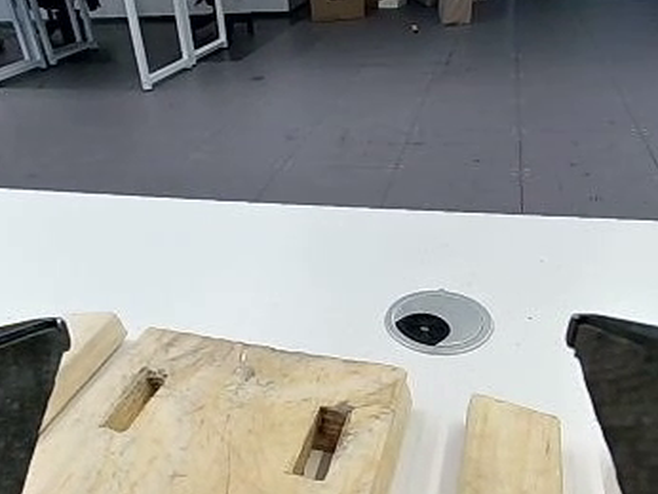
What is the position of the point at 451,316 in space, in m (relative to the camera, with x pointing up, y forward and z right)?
(-0.040, 0.325, 0.069)

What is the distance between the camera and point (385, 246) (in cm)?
39.8

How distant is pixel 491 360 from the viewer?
292 millimetres

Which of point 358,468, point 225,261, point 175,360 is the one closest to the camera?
point 358,468

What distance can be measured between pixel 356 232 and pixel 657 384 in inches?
13.60

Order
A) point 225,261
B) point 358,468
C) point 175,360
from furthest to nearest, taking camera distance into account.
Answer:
point 225,261, point 175,360, point 358,468

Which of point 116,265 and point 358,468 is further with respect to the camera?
point 116,265

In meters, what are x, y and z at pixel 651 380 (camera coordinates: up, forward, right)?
(-0.017, 0.074, 0.042)

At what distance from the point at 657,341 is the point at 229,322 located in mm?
284

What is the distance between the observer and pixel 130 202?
49.1 centimetres

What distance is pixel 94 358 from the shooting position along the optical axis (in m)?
0.29

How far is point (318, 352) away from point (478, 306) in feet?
0.32

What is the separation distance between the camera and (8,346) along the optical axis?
8.0 centimetres

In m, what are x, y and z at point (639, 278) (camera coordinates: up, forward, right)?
(-0.019, 0.346, 0.185)

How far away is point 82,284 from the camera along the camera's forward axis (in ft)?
1.26

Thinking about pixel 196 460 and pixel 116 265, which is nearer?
pixel 196 460

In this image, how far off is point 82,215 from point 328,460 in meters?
0.34

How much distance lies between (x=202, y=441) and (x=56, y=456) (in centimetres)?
5.8

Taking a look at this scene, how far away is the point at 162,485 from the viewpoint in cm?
20.8

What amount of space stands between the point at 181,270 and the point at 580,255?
261 millimetres

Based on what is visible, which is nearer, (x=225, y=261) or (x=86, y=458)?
(x=86, y=458)

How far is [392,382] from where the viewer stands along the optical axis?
0.810 feet

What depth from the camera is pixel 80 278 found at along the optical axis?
0.39m
